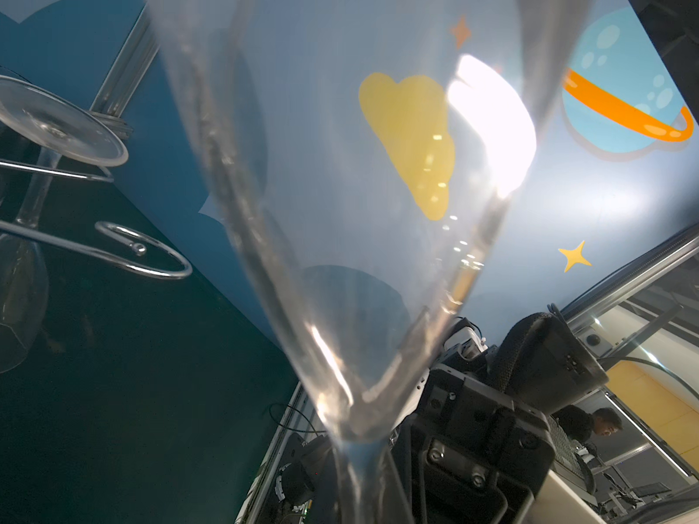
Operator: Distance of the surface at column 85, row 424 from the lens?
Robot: Approximately 0.35 m.
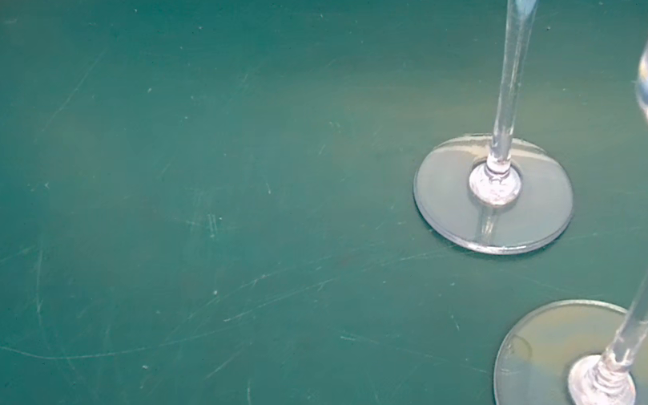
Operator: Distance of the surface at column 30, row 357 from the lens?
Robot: Approximately 0.20 m.
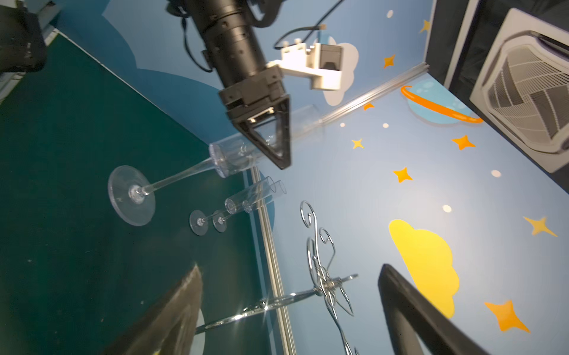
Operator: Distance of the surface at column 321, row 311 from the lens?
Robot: Approximately 0.64 m.
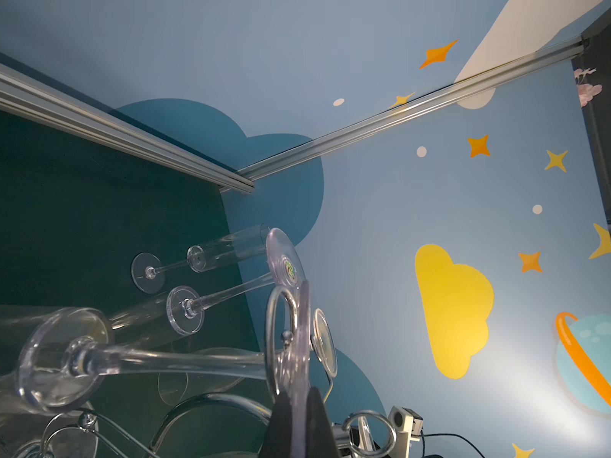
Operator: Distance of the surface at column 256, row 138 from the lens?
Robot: Approximately 0.63 m.
